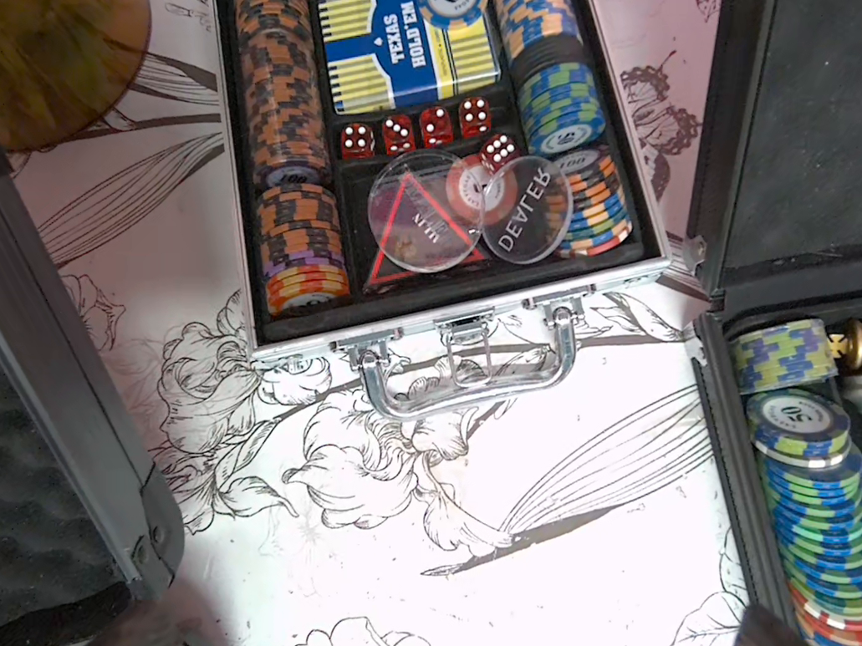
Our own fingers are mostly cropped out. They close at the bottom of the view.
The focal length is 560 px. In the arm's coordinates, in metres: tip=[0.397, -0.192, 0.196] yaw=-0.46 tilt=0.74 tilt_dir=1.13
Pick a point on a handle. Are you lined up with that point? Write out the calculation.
Handle: pixel (448, 397)
Going straight down, the gripper lands at: (458, 536)
Gap right in the picture ~ -0.005 m
Gap up in the picture ~ 0.061 m
Picture right, in the arm's axes = (cos(yaw), sin(yaw)) = (cos(-0.46), sin(-0.46)) = (0.896, -0.444)
Picture up, in the arm's axes = (-sin(yaw), cos(yaw)) = (0.444, 0.896)
Move = gap right * picture right + gap up * picture up = -0.005 * (0.896, -0.444) + 0.061 * (0.444, 0.896) = (0.023, 0.057) m
Goal = tip + move = (0.397, -0.192) + (0.023, 0.057) = (0.420, -0.135) m
Length of the move = sqrt(0.023**2 + 0.057**2) = 0.061 m
Lined up (within 0.02 m)? 0.061 >= 0.02, so no
